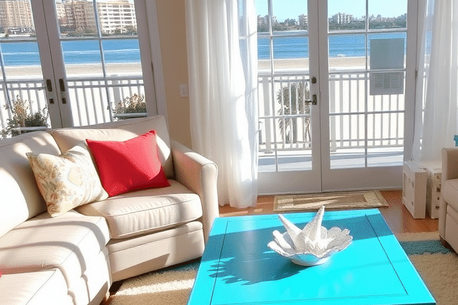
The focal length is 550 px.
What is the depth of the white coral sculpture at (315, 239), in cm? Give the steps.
Edges: (270, 241), (352, 241)
Real span ≈ 38.5 cm
Apparent span = 352 - 270 = 82 px
Depth = focal length * real span / apparent span = 550 * 38.5 / 82 = 258.2 cm
